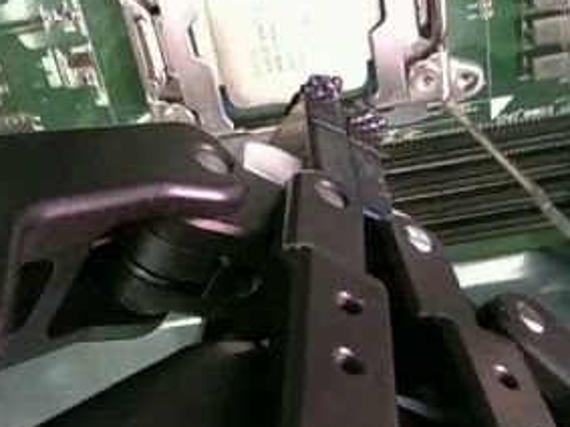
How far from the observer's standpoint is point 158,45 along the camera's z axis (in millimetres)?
211

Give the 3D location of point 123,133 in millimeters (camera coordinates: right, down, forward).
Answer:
(-22, -11, 106)

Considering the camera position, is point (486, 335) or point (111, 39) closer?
point (486, 335)

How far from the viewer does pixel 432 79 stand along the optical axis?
0.219 metres

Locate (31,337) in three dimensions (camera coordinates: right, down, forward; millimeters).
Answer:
(-30, 15, 95)

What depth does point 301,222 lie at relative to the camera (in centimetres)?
10.7

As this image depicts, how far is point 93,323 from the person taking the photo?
10.4 cm

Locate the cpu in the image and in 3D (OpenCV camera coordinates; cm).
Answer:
(278, 19), at (-0.2, -5.0, 20.6)

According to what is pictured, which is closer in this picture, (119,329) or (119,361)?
(119,329)

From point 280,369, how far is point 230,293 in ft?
0.111

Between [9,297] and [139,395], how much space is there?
0.015 m

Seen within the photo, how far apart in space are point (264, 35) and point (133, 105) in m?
0.043

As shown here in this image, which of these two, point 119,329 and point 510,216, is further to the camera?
point 510,216

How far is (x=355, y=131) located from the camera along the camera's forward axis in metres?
0.152

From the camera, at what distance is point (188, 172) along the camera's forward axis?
4.25 inches

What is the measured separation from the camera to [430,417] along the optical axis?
93 millimetres

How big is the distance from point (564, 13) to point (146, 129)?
5.65 inches

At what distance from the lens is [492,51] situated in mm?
221
